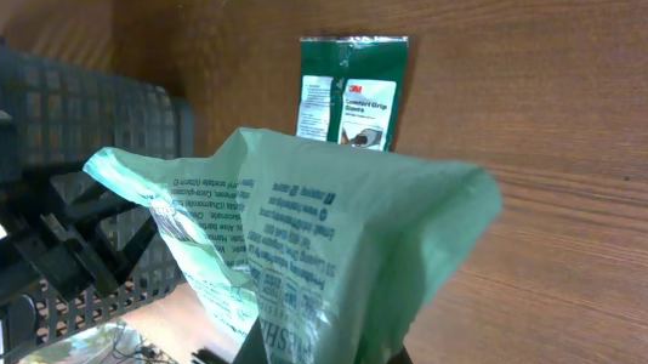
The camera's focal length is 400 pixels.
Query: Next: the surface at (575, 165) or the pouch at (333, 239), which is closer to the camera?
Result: the pouch at (333, 239)
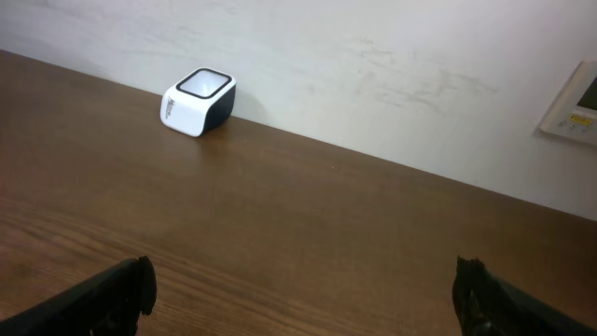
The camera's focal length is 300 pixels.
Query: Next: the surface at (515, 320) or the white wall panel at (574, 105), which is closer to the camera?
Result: the surface at (515, 320)
